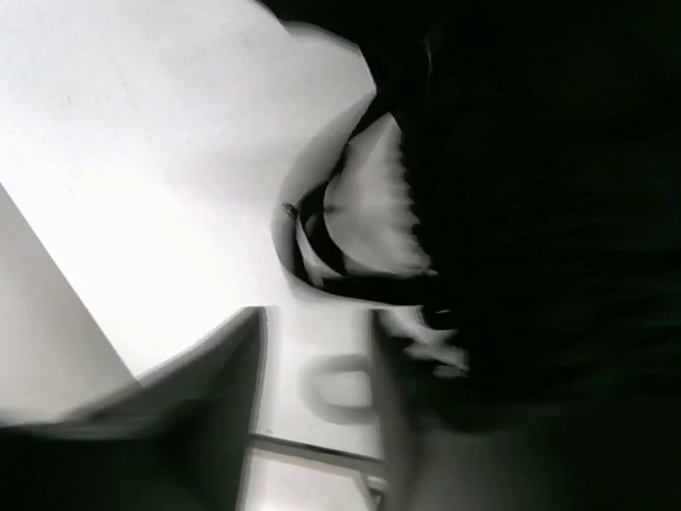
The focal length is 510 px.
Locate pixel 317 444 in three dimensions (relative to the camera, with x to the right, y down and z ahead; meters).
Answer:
(-0.013, 0.104, 0.278)

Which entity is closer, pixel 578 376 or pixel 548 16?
pixel 548 16

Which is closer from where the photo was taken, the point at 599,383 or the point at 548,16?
the point at 548,16

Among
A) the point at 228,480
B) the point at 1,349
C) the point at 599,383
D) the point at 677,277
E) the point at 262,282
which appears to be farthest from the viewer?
the point at 1,349

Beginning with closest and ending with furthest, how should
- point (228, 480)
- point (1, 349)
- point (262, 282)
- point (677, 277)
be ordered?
point (228, 480) < point (677, 277) < point (262, 282) < point (1, 349)

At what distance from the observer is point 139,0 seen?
16.5cm

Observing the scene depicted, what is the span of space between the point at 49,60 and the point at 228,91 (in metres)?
0.084

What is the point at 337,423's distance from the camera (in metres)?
0.258

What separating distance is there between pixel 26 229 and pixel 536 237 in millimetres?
262

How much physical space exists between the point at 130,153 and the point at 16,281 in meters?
0.147

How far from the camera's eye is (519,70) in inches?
5.14

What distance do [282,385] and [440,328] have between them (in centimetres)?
10.3

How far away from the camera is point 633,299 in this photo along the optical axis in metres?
0.159

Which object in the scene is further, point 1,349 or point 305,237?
point 1,349

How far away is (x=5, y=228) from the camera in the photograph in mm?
283

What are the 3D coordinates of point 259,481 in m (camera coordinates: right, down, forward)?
(-0.052, 0.146, 0.327)

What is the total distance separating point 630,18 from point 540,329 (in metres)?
0.101

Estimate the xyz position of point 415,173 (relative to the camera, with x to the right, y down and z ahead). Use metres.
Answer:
(0.023, -0.025, 0.160)

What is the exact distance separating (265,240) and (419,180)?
73 mm

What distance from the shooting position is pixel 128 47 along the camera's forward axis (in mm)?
178

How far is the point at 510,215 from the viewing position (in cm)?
15.4

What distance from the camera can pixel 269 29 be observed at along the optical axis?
0.153m

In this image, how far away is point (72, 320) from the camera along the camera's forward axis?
31.2cm
